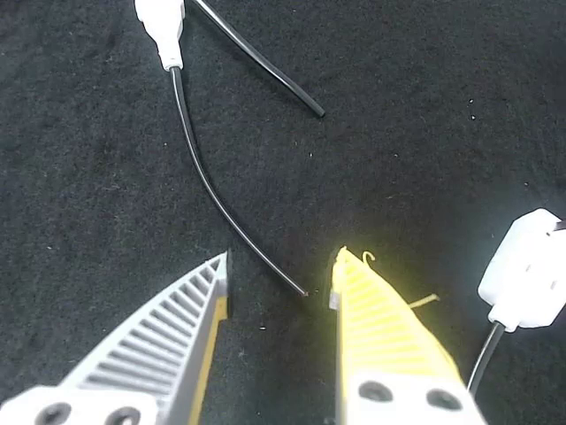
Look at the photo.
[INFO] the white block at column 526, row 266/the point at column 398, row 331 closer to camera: point at column 398, row 331
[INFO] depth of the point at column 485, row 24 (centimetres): 23.9
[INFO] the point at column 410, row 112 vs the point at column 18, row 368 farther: point at column 410, row 112
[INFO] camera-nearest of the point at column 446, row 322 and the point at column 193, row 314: point at column 193, row 314
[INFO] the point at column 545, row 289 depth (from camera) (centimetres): 17.5
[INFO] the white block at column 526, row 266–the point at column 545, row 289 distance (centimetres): 1.2
